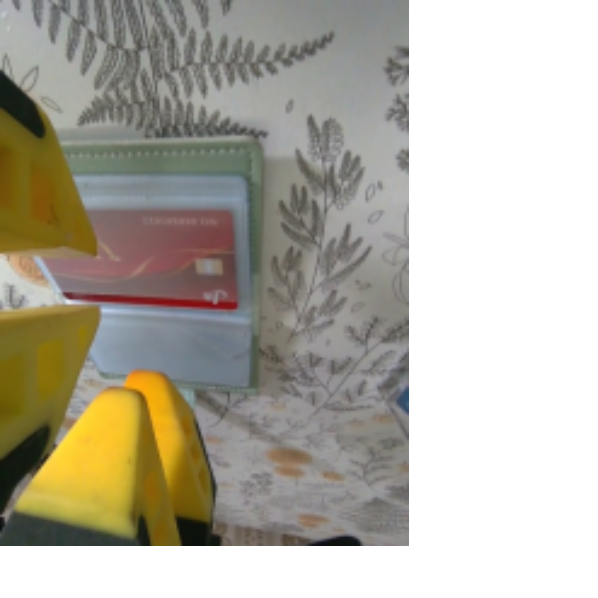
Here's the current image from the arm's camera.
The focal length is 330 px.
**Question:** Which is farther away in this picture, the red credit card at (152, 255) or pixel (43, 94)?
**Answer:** red credit card at (152, 255)

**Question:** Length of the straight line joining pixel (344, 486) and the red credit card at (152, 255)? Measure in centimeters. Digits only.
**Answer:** 32.1

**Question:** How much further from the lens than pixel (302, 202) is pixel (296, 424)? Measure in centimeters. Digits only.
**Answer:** 12.3

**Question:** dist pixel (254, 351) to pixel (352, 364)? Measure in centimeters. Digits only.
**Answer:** 5.4

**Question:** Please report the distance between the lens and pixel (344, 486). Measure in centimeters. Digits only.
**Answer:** 31.8

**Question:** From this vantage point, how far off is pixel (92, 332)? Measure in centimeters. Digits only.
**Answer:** 8.5

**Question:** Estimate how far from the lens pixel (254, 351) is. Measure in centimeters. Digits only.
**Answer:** 17.5

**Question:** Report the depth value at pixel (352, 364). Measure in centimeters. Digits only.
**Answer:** 17.7

